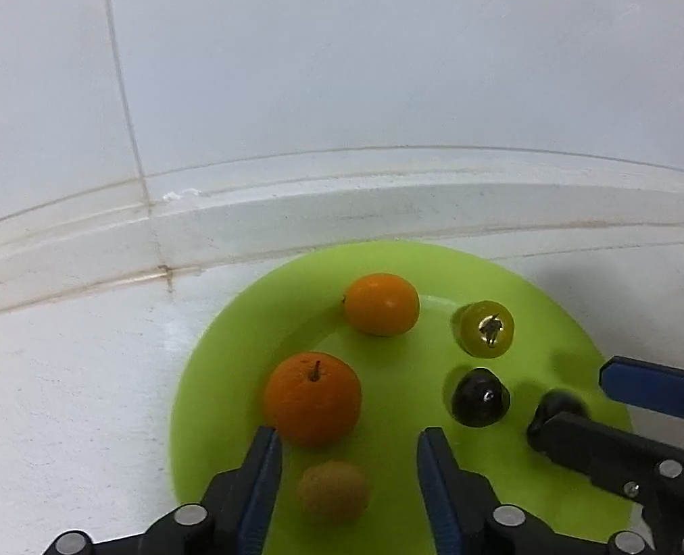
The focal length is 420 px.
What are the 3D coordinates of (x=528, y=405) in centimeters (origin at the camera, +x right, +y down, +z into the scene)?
(9.4, 6.2, 18.5)

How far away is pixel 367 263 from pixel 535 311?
0.325 ft

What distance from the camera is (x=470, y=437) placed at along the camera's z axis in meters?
0.17

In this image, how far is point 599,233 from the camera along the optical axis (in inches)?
12.21

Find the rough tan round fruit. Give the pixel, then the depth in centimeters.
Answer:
[332, 493], 13.7 centimeters

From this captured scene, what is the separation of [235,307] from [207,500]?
0.13m

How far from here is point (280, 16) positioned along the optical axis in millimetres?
173

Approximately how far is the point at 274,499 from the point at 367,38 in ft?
0.68

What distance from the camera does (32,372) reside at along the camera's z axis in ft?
0.62

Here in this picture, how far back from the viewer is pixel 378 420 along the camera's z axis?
18.0cm

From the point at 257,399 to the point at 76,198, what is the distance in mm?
162

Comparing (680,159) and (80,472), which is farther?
(680,159)

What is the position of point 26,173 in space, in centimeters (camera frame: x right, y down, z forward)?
(-18.0, -6.7, 18.4)

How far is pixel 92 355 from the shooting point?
0.20 meters

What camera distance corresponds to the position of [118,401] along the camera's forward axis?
0.599ft

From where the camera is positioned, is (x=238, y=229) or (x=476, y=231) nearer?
(x=238, y=229)

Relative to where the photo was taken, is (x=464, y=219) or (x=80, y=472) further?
(x=464, y=219)

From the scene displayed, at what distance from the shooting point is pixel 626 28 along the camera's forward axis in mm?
199
